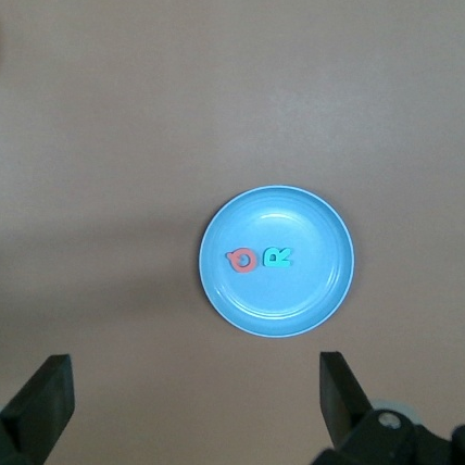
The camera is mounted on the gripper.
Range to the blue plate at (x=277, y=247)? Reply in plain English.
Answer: It's about 55.1 cm away.
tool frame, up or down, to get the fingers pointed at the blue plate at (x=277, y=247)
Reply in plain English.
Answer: It's down.
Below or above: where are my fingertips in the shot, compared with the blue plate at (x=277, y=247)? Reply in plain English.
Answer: In the shot, the fingertips are below the blue plate at (x=277, y=247).
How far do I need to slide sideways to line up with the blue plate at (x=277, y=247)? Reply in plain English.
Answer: 8.3 cm right, more or less.
